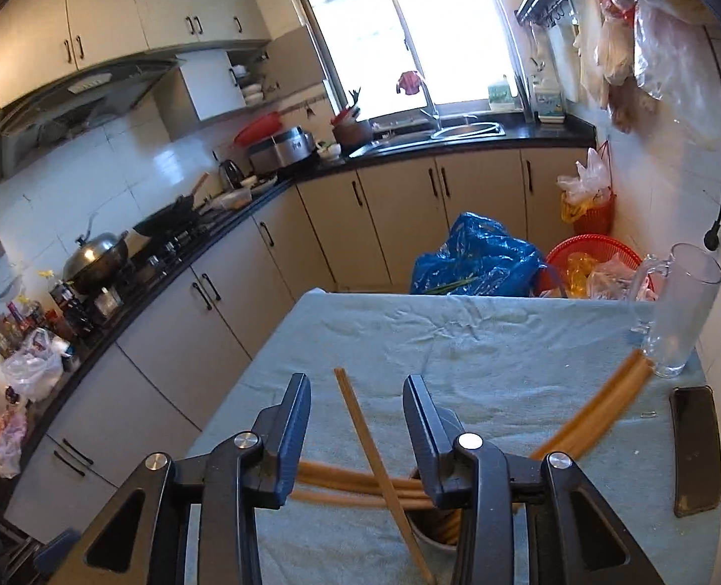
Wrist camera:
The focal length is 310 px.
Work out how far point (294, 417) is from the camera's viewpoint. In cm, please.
~9.0 centimeters
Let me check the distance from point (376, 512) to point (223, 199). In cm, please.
~143.3 centimeters
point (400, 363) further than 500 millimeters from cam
no
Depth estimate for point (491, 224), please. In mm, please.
~754 millimeters
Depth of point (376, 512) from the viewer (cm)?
~24.7 centimeters
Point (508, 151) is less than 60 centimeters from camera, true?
no
